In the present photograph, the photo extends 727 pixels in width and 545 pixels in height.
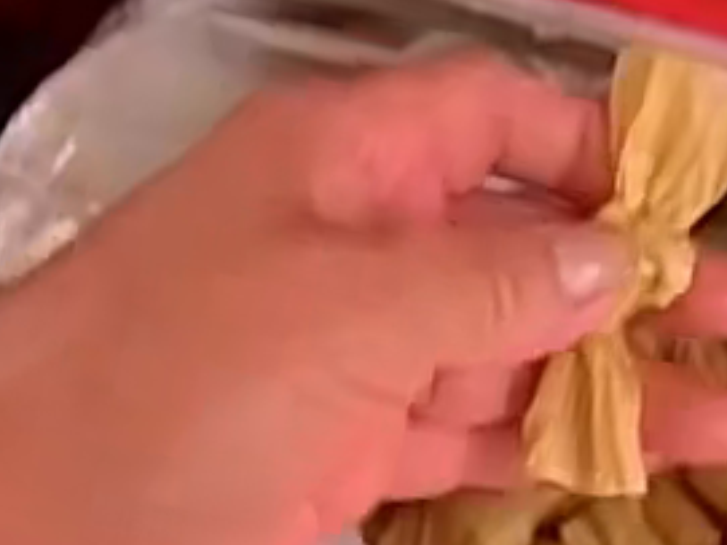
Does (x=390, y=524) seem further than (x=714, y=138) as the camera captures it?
Yes

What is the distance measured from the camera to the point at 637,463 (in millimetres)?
276

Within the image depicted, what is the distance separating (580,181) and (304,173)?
58 mm

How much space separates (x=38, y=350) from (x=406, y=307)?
0.052 meters

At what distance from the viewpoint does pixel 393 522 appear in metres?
0.410

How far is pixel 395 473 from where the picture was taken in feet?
0.963

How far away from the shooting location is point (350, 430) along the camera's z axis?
25.5cm

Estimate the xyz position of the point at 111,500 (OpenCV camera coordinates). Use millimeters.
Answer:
(-33, 30, 233)

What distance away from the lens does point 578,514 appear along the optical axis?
0.405 m

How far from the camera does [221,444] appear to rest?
0.240 m

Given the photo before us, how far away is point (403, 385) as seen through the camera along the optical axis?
253mm

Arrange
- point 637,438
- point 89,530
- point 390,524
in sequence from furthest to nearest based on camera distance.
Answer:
1. point 390,524
2. point 637,438
3. point 89,530

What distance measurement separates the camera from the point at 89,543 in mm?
235

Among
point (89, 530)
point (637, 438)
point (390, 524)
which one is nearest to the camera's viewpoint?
point (89, 530)

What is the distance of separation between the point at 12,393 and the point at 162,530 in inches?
1.10

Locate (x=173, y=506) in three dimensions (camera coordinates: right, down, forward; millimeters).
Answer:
(-25, 32, 241)

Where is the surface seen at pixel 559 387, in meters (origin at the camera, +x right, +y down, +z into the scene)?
(0.032, 0.019, 0.282)

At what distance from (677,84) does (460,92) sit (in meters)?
0.036

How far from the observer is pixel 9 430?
0.233 metres

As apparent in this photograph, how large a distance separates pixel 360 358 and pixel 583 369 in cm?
4.8

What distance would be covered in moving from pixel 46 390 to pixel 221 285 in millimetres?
27

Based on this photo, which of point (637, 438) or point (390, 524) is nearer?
point (637, 438)
